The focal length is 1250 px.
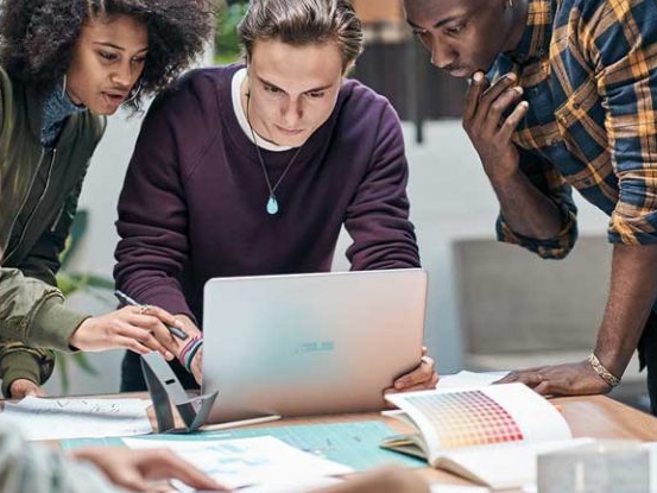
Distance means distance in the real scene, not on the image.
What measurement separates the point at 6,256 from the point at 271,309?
26.9 inches

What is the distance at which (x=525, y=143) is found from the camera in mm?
2082

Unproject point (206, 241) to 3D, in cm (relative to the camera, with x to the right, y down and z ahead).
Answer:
(-22, -1, 225)

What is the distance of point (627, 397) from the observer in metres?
4.03

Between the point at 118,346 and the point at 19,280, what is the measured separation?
23 centimetres

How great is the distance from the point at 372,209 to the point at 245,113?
0.94 feet

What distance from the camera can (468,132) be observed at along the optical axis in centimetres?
209

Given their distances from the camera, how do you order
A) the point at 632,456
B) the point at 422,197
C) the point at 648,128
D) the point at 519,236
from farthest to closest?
1. the point at 422,197
2. the point at 519,236
3. the point at 648,128
4. the point at 632,456

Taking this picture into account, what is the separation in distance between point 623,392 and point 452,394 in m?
2.46

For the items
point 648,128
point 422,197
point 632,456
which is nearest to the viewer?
point 632,456

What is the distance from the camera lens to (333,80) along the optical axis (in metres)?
2.11

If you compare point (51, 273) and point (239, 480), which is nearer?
point (239, 480)

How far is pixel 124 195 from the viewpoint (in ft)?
7.35

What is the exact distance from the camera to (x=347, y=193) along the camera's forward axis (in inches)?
89.5

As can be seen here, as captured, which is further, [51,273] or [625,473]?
[51,273]

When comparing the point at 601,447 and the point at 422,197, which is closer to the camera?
the point at 601,447

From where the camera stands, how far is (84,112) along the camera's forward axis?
226cm

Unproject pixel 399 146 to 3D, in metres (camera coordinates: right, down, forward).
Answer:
(0.13, -0.18, 2.30)

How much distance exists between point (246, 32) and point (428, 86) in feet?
7.53

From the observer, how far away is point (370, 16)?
4.42 metres

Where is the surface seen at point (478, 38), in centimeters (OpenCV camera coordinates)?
(23, -32, 193)

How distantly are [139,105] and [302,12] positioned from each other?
1.44 ft

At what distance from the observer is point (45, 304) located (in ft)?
6.40
